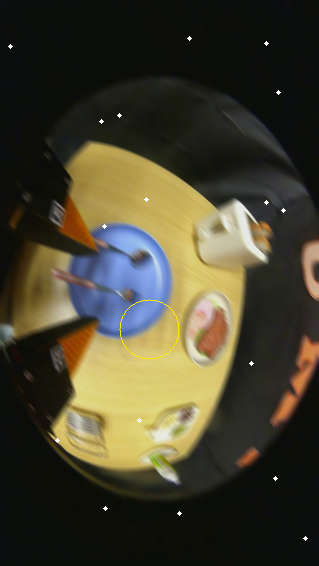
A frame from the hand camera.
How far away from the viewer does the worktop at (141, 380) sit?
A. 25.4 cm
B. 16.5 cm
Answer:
A
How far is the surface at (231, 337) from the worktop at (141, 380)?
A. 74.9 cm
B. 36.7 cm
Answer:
B
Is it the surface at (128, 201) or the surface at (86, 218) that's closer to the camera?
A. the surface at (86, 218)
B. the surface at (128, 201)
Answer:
A
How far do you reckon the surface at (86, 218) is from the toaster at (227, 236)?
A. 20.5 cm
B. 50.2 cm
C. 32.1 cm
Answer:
C
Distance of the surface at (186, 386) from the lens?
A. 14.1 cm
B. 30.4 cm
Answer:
B
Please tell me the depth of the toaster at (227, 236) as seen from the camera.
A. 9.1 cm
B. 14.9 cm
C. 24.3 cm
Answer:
C
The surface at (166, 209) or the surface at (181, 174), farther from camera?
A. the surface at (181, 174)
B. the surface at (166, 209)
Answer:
A
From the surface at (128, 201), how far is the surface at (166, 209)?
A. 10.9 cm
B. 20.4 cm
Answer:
A
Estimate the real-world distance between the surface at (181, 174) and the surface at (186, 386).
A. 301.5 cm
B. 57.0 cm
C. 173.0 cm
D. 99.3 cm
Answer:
D
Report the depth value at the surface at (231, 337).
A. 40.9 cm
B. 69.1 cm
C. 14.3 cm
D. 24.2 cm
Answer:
A
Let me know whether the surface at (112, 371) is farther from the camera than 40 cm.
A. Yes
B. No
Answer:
B
